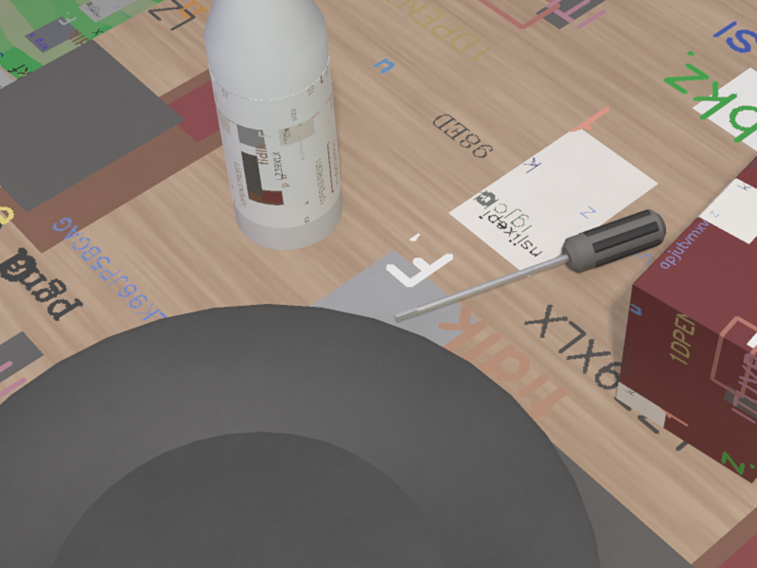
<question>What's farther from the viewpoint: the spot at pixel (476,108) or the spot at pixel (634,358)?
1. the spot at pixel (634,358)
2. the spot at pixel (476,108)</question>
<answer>2</answer>
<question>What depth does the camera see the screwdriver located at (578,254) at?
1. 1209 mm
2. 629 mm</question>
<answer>2</answer>
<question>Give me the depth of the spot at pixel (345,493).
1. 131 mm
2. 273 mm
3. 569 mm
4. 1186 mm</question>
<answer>3</answer>
